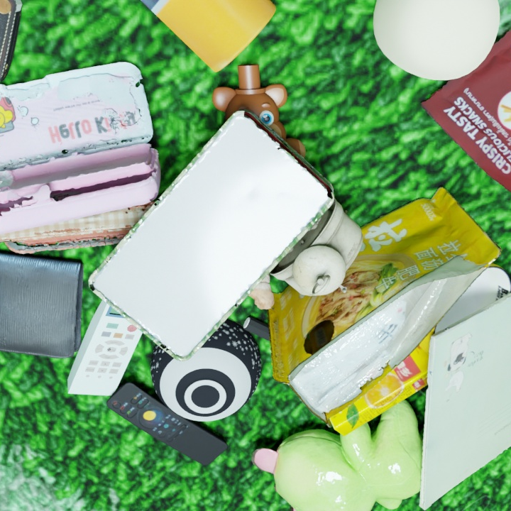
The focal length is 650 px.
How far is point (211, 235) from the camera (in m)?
0.54
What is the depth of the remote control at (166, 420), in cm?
73.7
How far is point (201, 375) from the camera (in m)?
0.67
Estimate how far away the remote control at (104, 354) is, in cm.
68.2
